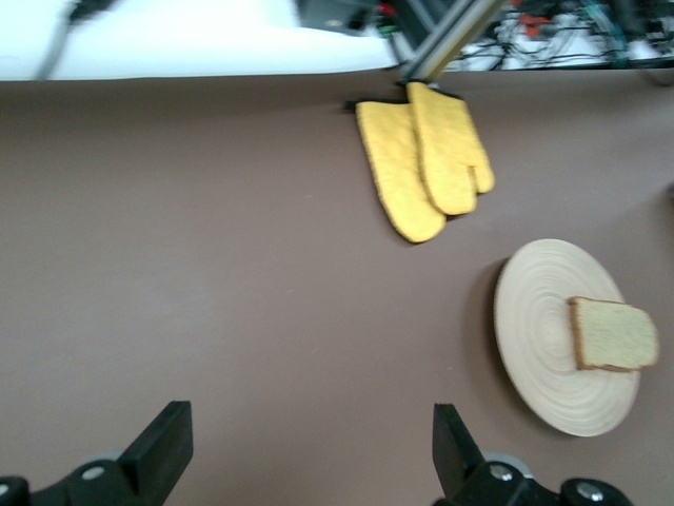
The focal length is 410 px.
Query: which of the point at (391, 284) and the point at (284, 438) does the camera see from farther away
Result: the point at (391, 284)
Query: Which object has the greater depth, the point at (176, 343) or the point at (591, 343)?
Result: the point at (591, 343)
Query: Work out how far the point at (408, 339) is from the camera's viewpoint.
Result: about 0.543 meters
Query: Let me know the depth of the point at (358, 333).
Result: about 0.516 meters
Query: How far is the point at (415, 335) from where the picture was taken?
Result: about 0.551 meters
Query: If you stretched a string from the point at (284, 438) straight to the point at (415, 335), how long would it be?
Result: about 0.215 meters
